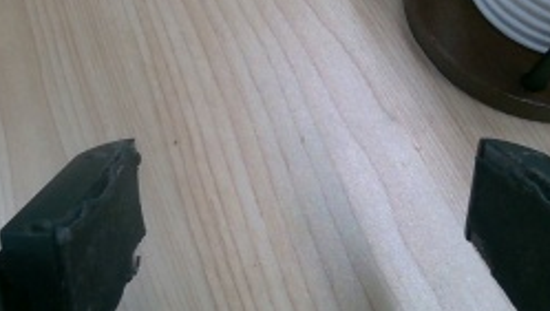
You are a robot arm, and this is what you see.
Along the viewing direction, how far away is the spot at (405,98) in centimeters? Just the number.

17.9

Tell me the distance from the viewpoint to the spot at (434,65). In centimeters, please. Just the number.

18.2

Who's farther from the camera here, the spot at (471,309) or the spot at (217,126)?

spot at (217,126)

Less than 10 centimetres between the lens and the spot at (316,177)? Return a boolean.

false

